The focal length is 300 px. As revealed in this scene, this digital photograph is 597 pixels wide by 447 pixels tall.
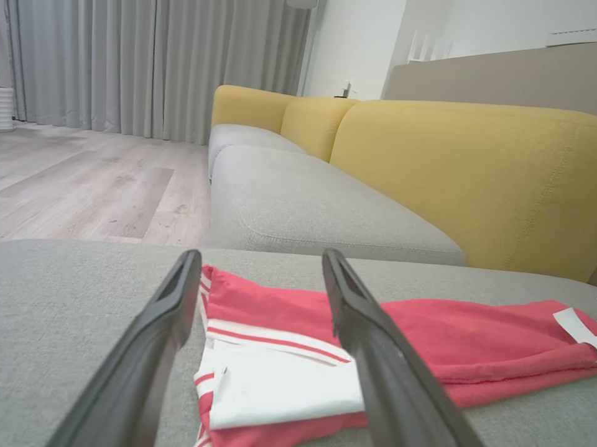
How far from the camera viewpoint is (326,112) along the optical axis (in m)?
1.777

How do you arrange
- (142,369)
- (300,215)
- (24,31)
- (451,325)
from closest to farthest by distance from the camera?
(142,369) < (451,325) < (300,215) < (24,31)

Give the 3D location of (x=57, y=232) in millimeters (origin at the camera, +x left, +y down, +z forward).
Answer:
(891, 31, 1012)

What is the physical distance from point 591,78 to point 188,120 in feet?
10.634

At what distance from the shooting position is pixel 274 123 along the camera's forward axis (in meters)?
2.702

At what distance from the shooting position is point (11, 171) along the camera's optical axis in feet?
4.852

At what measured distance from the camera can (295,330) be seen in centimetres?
23.1

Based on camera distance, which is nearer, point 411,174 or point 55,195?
point 411,174

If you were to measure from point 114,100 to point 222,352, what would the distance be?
143.53 inches

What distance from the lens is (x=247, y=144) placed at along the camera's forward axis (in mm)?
1586

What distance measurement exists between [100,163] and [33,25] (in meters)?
1.964

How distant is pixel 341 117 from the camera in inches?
65.41

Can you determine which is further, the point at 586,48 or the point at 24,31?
the point at 24,31

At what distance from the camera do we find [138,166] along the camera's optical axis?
2056 mm

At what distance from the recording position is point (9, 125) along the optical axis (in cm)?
226.3

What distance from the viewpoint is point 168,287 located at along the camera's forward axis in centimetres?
8.2

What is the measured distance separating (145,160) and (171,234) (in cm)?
137.2

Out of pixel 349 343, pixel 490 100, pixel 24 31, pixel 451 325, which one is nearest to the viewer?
pixel 349 343

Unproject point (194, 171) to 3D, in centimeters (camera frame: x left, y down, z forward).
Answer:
(78.1, -39.4, 222.8)

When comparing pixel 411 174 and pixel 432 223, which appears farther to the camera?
pixel 411 174

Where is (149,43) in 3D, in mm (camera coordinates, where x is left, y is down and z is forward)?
(1495, -1824, 2924)

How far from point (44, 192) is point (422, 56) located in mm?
2073

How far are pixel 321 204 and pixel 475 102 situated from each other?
0.907m
